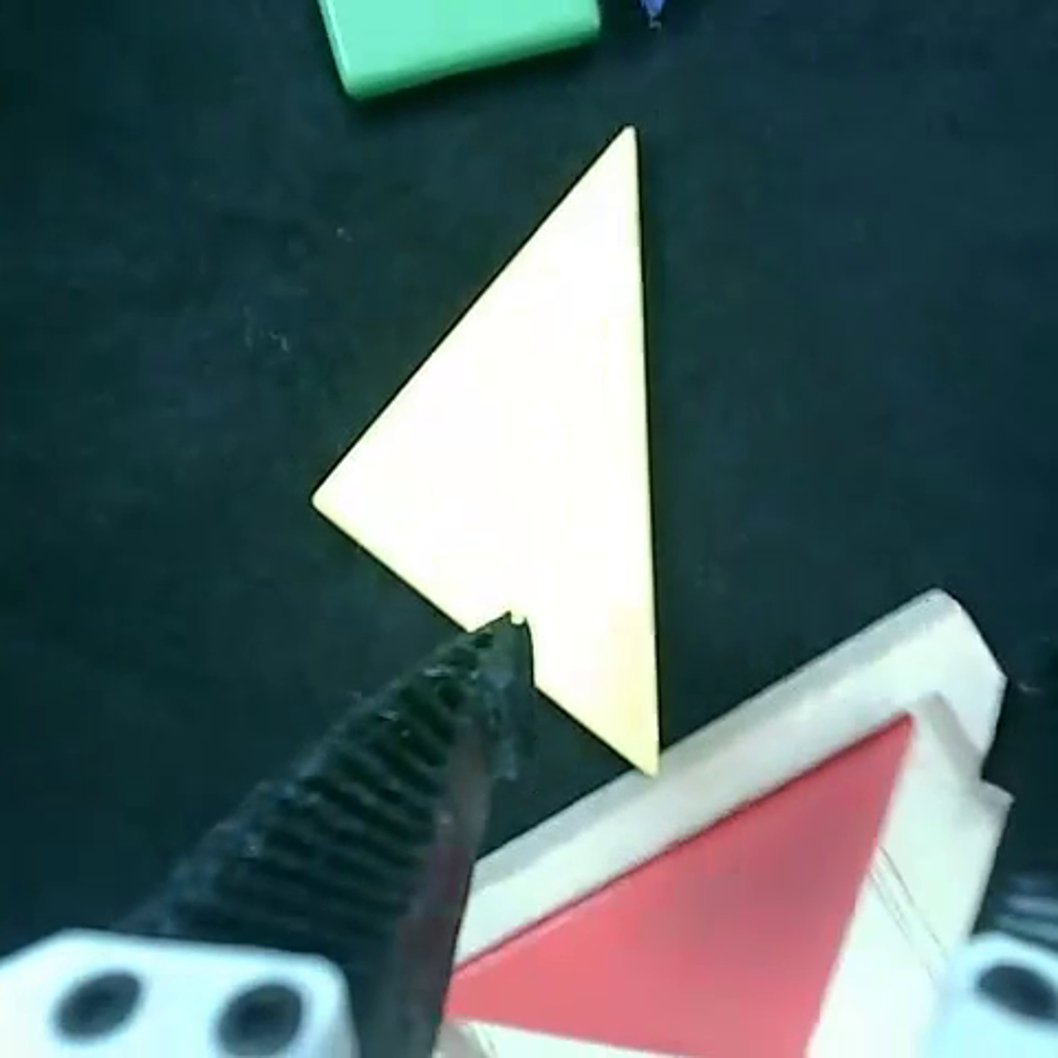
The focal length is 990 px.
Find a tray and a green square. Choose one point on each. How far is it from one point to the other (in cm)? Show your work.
Tray: pixel (873, 684), depth ~ 16.0 cm
Green square: pixel (455, 40), depth ~ 13.2 cm
Gap across the image ~ 10.9 cm
Depth gap = 16.0 - 13.2 = 2.8 cm
Distance = sqrt(gap across the image**2 + depth gap**2) = sqrt(10.9**2 + 2.8**2) = 11.3 cm
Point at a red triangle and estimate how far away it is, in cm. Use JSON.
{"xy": [719, 924], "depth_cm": 16.5}
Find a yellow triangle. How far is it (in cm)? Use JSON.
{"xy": [530, 463], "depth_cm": 14.9}
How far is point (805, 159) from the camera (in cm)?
14.6
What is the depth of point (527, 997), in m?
0.166
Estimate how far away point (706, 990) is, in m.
0.168
